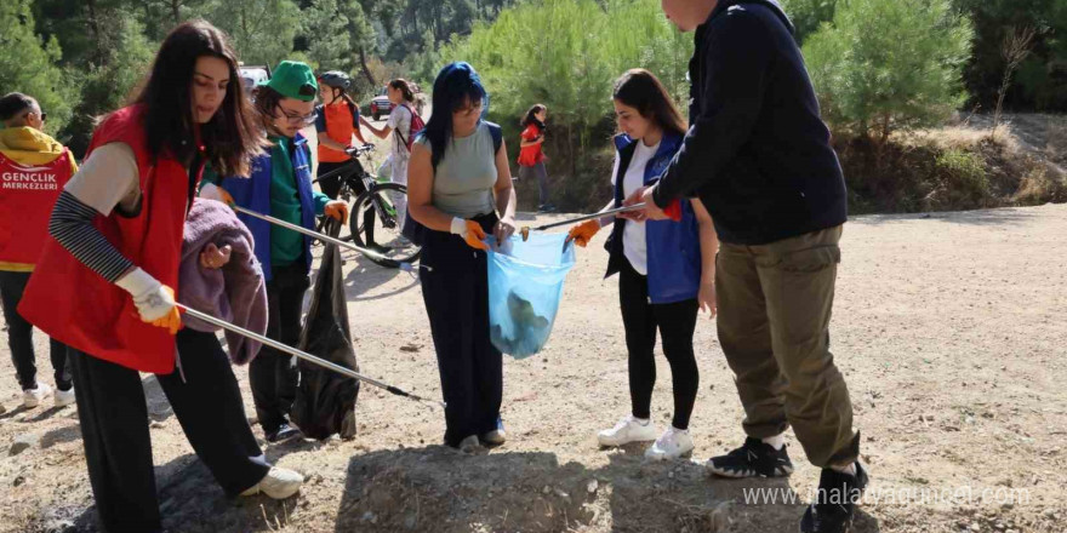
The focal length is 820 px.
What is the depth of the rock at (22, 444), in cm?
393.4
